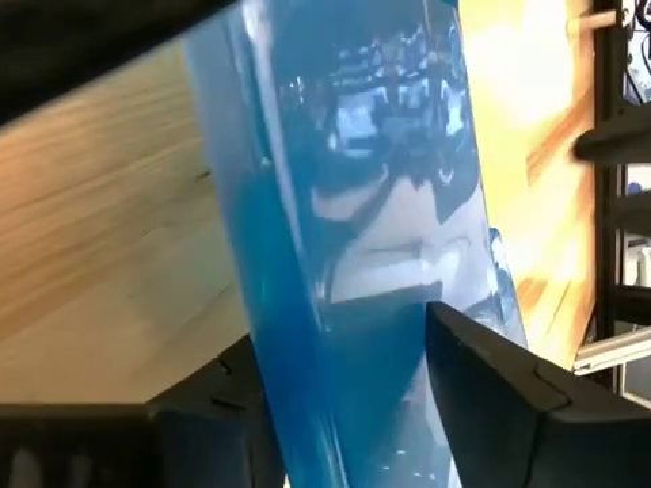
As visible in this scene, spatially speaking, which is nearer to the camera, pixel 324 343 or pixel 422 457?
pixel 324 343

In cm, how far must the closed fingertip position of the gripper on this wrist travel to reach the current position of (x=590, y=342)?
46.9

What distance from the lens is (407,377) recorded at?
9.8 centimetres

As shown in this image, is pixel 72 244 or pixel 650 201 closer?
pixel 72 244

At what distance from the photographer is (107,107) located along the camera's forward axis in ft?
0.258

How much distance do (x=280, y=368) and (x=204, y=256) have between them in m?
0.034

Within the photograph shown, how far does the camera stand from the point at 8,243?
0.226 ft

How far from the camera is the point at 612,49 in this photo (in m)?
0.406

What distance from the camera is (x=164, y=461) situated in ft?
0.118

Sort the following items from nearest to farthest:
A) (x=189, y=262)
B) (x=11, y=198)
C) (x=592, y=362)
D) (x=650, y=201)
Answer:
(x=11, y=198)
(x=189, y=262)
(x=650, y=201)
(x=592, y=362)

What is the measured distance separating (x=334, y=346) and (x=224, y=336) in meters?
0.032

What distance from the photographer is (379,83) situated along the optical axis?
0.308 feet

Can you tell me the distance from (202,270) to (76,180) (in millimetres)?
31

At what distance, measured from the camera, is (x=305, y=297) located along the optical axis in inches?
3.03

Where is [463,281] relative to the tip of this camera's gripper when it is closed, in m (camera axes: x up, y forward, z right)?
(0.010, 0.011, 0.027)

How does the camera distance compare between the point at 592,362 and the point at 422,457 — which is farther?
the point at 592,362

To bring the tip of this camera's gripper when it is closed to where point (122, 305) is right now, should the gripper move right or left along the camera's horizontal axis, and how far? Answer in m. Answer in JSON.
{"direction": "left", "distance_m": 0.049}

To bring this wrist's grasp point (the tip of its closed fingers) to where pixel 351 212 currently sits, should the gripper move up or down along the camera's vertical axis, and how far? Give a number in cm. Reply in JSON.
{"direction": "up", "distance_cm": 2.6}

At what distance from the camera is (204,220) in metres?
0.095

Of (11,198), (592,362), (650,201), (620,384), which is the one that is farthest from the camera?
(620,384)

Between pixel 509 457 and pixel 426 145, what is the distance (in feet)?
0.232

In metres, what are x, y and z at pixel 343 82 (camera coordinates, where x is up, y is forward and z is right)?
(0.031, 0.085, 0.004)

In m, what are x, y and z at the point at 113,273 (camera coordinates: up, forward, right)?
(-0.005, 0.081, -0.039)

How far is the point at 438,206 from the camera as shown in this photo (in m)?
0.112

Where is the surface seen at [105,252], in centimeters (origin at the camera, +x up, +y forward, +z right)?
(-0.2, 8.0, -4.0)

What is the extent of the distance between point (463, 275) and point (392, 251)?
0.113 ft

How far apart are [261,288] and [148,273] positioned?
0.026m
